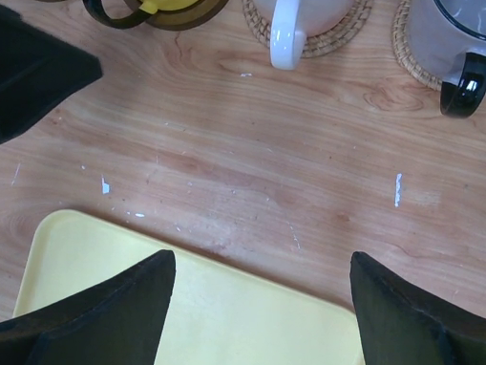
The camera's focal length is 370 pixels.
### What is the current distance between the fingertips and the pinkish white cup @ [303, 0], in centimetres? Roughly is fine. Number only.
17

### To get my fingers lined up with the tan woven coaster @ [345, 31], which way and how far do I move sideways, in centimetres? Roughly is fine. Number only. Count right as positive.
+6

### By how much should the gripper move forward to bring its tips level with the tan woven coaster @ [345, 31], in centimetres? Roughly is fine. Number only.
22

